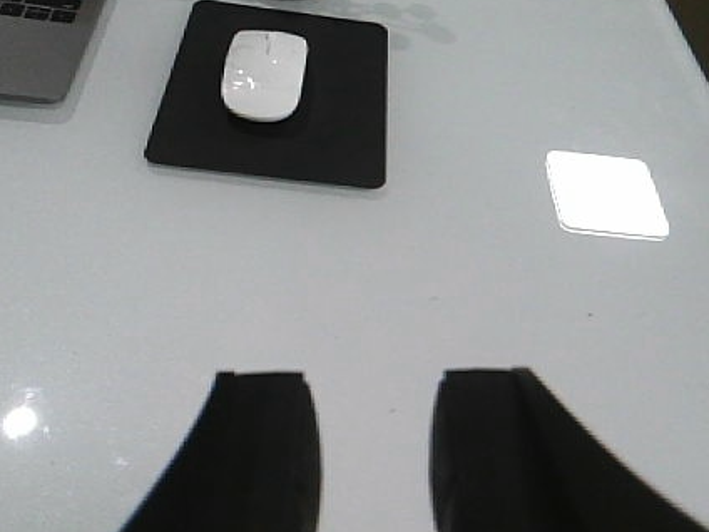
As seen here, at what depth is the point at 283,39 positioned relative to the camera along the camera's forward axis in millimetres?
622

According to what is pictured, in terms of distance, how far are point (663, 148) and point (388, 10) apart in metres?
0.260

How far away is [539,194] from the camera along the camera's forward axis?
57.5 cm

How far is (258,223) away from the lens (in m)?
0.522

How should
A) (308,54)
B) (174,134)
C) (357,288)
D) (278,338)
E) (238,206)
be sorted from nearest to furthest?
(278,338) < (357,288) < (238,206) < (174,134) < (308,54)

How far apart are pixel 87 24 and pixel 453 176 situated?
0.304 metres

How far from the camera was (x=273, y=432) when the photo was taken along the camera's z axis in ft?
0.316

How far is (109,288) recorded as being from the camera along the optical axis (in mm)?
473

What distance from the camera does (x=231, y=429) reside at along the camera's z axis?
0.098 metres

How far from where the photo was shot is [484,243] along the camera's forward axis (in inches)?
21.15

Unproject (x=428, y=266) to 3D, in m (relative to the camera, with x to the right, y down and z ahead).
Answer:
(0.047, 0.000, 0.517)

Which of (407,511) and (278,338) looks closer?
(407,511)

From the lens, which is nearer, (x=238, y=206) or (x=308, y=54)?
(x=238, y=206)

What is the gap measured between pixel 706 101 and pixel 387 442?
0.436 meters

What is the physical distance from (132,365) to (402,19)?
0.408m

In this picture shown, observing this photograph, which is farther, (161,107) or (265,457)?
(161,107)

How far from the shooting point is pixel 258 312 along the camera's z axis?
476 mm

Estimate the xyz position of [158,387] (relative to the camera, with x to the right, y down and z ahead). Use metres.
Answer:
(-0.102, 0.063, 0.436)

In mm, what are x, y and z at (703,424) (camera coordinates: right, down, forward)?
(193, 87, 466)

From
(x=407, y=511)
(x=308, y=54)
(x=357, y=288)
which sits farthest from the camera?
(x=308, y=54)

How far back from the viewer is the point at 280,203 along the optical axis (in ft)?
1.761

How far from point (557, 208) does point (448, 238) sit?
0.290 feet

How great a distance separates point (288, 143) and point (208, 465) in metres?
0.497
